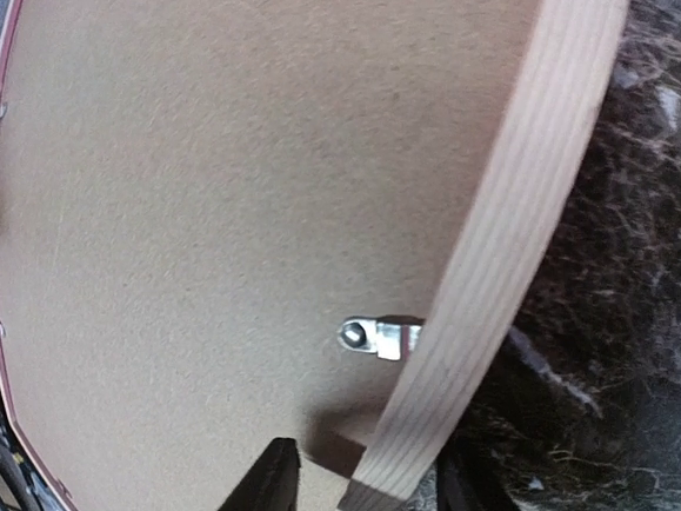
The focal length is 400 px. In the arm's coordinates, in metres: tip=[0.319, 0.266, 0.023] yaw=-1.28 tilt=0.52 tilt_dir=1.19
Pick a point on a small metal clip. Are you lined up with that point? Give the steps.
Small metal clip: pixel (388, 337)
Going straight down, the gripper lands at: (367, 454)
Error right in the picture ~ 0.003 m
Error up in the picture ~ 0.031 m
Picture right, in the arm's axes = (cos(yaw), sin(yaw)) = (cos(-1.28), sin(-1.28)) = (0.287, -0.958)
Picture up, in the arm's axes = (-sin(yaw), cos(yaw)) = (0.958, 0.287)
Move = error right * picture right + error up * picture up = 0.003 * (0.287, -0.958) + 0.031 * (0.958, 0.287) = (0.031, 0.006) m
New position = tip + move = (0.319, 0.266) + (0.031, 0.006) = (0.350, 0.272) m
Distance to move = sqrt(0.031**2 + 0.006**2) = 0.032 m
Lined up (within 0.02 m)? 0.032 >= 0.02, so no
